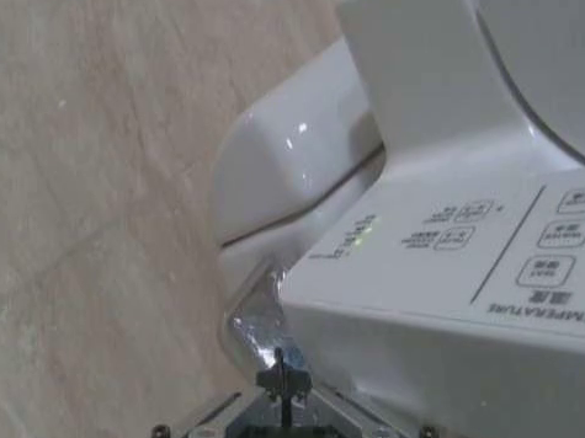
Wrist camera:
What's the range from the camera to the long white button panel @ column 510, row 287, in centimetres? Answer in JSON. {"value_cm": 11.7}
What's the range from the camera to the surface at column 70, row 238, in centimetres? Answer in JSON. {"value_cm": 30.5}
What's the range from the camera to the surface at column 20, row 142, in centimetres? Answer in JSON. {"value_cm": 30.1}
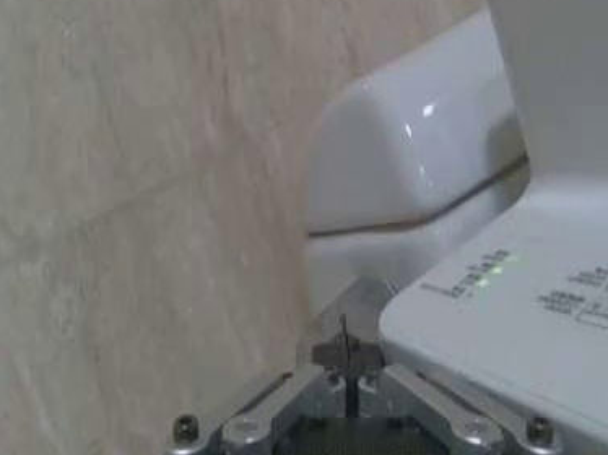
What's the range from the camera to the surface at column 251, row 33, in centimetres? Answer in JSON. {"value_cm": 39.4}
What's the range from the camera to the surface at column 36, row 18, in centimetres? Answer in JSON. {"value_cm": 33.7}
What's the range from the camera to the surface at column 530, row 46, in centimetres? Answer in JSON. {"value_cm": 22.3}
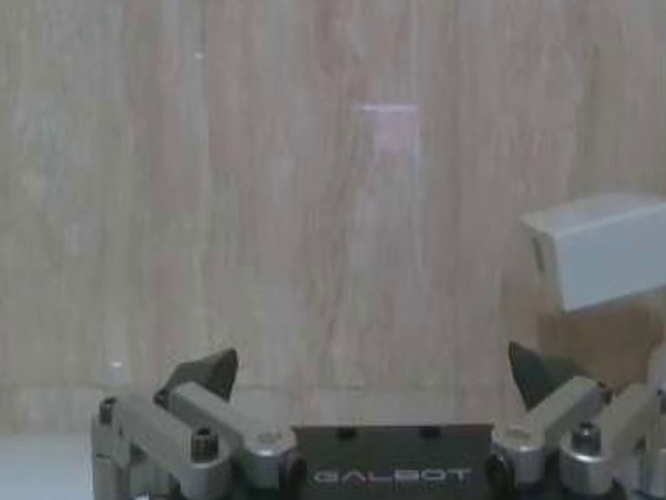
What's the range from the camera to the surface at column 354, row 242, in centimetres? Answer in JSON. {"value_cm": 46.0}
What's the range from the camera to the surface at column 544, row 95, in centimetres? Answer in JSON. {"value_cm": 45.4}
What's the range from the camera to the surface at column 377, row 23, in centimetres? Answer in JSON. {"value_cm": 46.1}
